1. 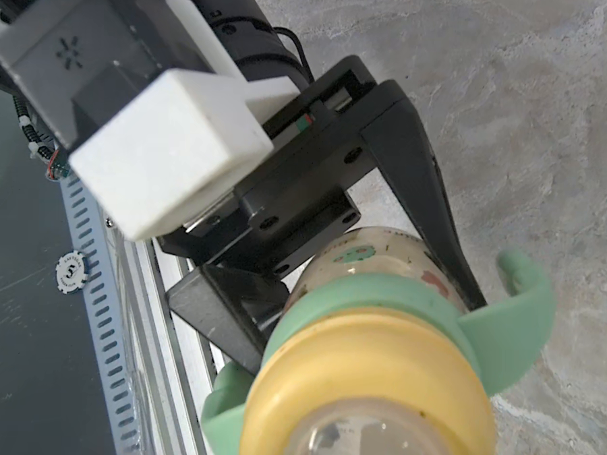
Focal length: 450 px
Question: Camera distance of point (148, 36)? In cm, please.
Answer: roughly 9.6 cm

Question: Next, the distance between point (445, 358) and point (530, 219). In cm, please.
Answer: roughly 24.9 cm

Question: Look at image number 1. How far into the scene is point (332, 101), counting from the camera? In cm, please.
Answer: roughly 16.7 cm

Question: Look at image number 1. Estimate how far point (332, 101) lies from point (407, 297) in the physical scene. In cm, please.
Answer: roughly 8.1 cm

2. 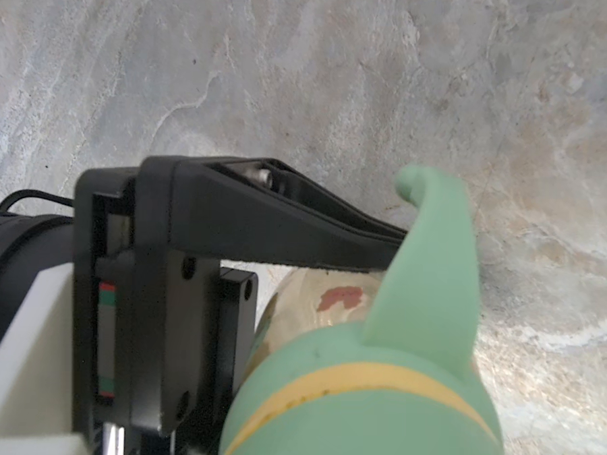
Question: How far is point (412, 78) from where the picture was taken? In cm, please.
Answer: roughly 20.7 cm

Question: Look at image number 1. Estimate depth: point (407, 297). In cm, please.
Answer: roughly 11.3 cm

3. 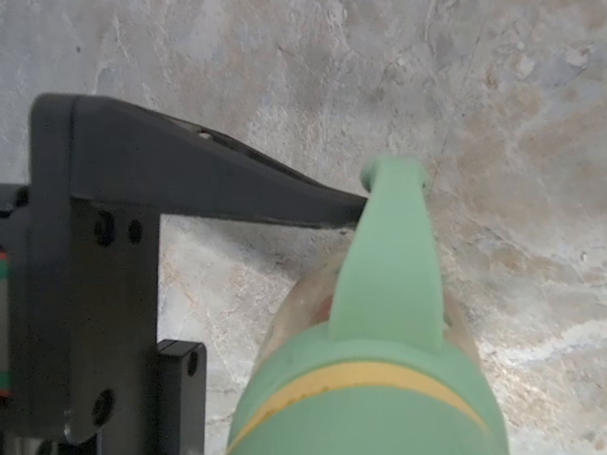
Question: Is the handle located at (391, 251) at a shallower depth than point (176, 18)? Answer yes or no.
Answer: yes

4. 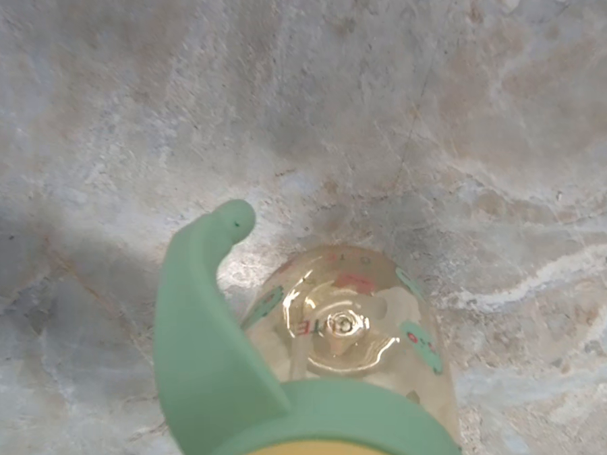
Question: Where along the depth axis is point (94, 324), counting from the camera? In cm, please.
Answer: roughly 19.9 cm

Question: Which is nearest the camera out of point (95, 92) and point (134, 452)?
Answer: point (95, 92)

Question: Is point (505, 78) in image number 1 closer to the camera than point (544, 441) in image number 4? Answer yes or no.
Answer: no

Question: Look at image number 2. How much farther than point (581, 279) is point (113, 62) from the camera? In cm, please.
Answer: roughly 15.2 cm

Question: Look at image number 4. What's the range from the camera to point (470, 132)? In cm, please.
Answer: roughly 15.8 cm

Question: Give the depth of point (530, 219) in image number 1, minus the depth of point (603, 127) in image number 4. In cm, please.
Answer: 15.0 cm

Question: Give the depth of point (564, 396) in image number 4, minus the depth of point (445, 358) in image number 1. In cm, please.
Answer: 8.9 cm

